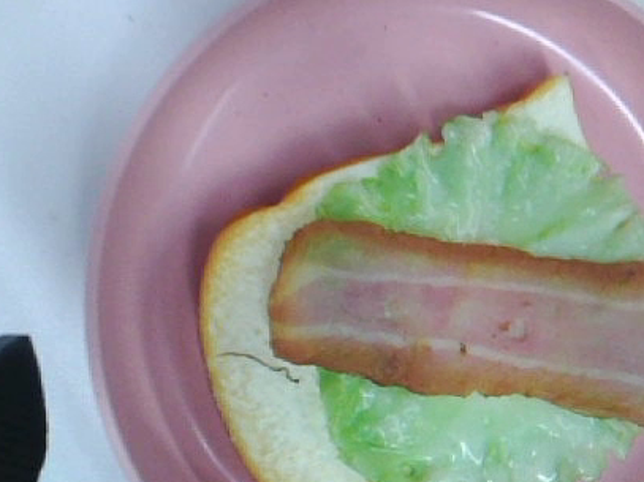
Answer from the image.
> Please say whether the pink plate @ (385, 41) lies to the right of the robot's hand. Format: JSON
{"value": true}
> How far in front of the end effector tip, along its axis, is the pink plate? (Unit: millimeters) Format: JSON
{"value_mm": 143}
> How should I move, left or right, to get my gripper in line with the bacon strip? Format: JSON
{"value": "right"}
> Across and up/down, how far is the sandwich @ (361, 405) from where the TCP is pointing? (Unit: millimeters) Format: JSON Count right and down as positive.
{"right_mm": 3, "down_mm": 70}
